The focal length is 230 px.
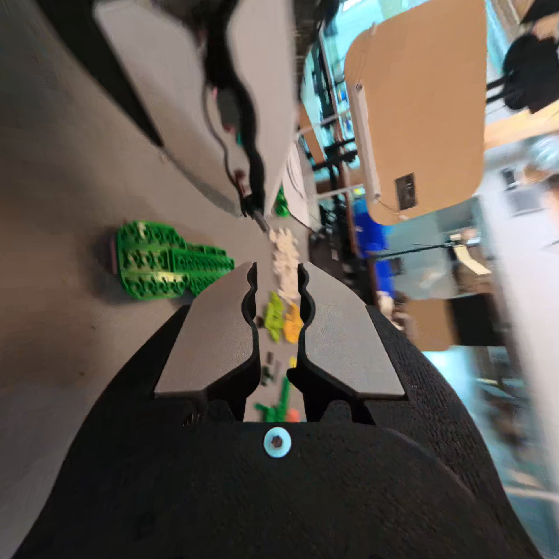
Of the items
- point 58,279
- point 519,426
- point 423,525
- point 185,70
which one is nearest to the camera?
point 423,525

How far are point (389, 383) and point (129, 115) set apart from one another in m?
0.129

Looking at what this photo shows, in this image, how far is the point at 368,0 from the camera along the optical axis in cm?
400.2

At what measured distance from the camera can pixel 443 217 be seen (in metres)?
3.628

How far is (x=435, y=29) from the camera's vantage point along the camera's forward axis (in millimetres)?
388

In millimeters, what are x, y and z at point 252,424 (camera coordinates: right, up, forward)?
(-6, -33, 53)

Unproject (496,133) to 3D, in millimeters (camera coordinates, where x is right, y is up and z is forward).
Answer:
(2112, 1425, 2285)

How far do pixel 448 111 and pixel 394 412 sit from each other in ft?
1.917

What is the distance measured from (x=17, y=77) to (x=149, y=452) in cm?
17.5

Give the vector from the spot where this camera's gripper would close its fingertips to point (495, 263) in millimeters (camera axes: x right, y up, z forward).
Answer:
(3003, 213, 3122)

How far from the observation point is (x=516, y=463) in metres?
2.893

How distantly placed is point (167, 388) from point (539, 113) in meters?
3.593

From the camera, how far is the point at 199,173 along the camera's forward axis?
0.365 feet

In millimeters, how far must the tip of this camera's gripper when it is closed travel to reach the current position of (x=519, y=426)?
4485

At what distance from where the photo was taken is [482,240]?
342.7 cm

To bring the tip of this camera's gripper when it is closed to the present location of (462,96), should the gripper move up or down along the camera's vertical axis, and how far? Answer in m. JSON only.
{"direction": "up", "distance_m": 0.324}

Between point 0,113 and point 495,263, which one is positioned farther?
point 495,263

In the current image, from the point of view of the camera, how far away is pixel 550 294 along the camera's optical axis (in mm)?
2898

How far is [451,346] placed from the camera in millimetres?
1415

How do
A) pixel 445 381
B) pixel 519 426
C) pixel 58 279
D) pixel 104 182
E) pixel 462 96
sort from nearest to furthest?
pixel 445 381
pixel 58 279
pixel 104 182
pixel 462 96
pixel 519 426

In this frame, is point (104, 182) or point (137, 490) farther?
point (104, 182)

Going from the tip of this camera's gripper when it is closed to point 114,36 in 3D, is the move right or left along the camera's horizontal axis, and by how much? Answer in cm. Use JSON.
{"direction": "left", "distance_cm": 5.3}

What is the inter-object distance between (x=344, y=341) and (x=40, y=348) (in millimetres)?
128

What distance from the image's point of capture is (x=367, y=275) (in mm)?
1752

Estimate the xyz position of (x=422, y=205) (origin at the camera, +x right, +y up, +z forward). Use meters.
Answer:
(0.309, 0.160, 0.508)

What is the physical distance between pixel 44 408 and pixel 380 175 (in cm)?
55.9

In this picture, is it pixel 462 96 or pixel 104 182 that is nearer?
pixel 104 182
